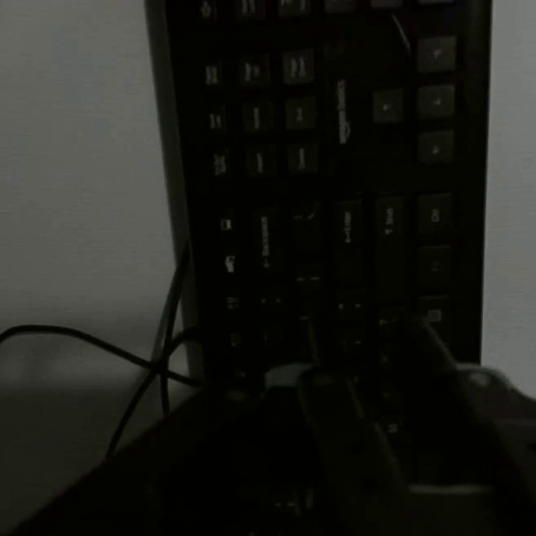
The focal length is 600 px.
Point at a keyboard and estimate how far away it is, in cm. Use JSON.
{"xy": [322, 92], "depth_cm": 26.2}
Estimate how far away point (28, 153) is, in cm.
31.3
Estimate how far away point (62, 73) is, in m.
0.30
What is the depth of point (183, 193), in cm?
30.7
